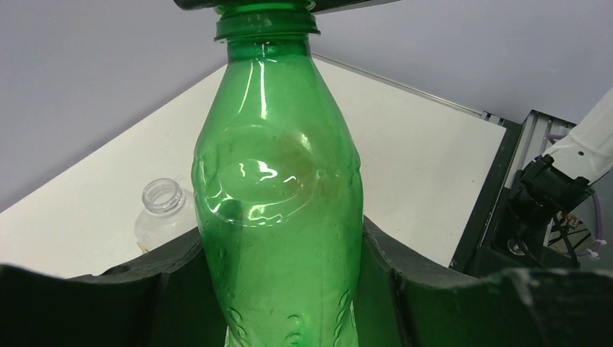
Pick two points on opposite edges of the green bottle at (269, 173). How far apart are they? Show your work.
True size ≈ 5.0 cm
Edges: (192, 173), (359, 173)
Size in the image = 359 - 192 = 167 px
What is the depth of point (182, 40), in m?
0.72
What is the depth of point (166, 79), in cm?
73.2
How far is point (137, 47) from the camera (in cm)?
63.8
